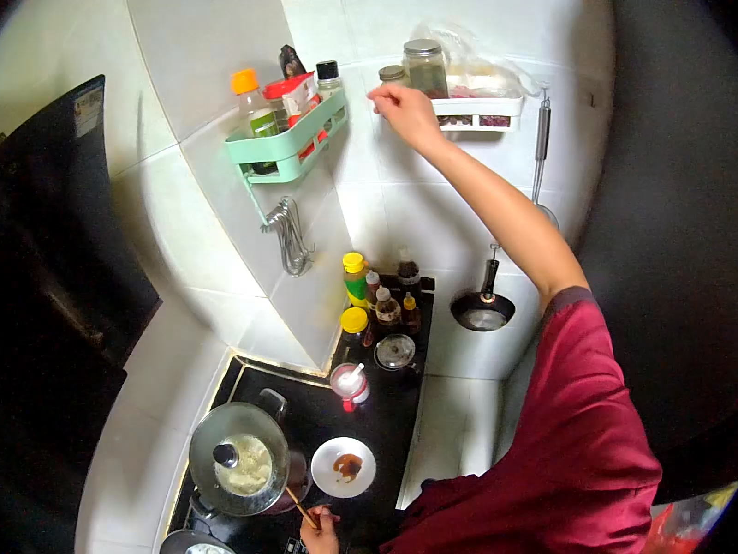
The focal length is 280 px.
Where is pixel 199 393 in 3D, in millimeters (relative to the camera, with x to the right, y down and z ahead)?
(-477, 334, 649)

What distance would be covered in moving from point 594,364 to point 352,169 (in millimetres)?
625

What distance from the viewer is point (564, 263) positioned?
0.852 ft

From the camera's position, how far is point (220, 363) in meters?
0.73

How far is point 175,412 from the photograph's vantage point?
0.56 metres

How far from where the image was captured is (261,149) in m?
0.31

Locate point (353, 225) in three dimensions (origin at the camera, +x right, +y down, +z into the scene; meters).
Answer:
(-0.044, -0.144, 0.788)

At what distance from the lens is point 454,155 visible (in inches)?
11.83

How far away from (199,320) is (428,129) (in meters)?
0.73

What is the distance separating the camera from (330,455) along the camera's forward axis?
1.946 feet

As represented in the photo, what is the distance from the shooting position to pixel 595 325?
208 millimetres

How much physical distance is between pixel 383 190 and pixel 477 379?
121.7cm

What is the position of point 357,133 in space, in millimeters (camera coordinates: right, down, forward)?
(-24, -323, 585)

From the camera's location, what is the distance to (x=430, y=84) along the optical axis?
388 mm

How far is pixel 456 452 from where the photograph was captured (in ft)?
3.83
